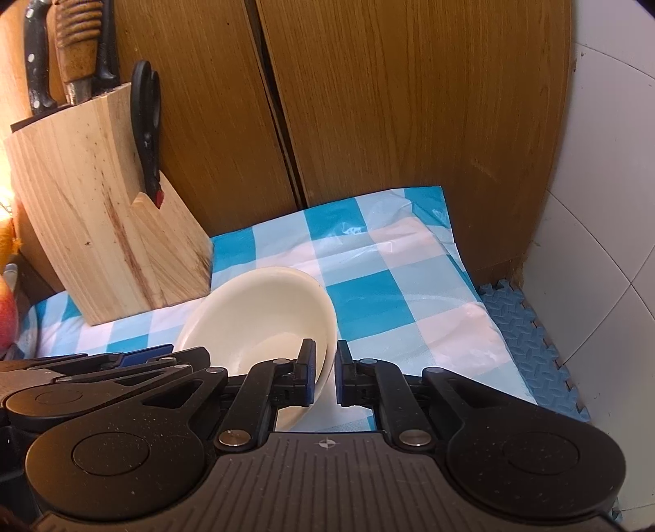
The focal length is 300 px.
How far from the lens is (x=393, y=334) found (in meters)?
0.210

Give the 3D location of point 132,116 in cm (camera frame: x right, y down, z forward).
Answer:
(-12.8, -10.6, 15.0)

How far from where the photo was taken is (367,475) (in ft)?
0.151

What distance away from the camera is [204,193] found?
0.280m

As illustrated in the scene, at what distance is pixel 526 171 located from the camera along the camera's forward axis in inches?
13.08

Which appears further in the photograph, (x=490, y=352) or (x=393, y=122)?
(x=393, y=122)

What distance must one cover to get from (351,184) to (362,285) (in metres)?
0.119

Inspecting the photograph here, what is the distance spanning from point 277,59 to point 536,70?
287mm

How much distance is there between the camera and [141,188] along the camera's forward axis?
201 mm

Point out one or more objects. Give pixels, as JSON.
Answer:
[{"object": "white tiled wall", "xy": [606, 205]}]

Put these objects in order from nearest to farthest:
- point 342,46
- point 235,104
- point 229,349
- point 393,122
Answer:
point 229,349 < point 342,46 < point 235,104 < point 393,122

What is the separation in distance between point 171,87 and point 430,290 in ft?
0.900

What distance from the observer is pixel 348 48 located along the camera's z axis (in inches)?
7.99

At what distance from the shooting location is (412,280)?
24.1 centimetres

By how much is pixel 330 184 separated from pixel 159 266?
0.181 meters

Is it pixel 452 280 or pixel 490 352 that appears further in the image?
pixel 452 280

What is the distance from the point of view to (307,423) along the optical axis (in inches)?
6.87

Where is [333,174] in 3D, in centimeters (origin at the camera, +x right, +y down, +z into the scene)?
(0.7, -10.2, 29.2)
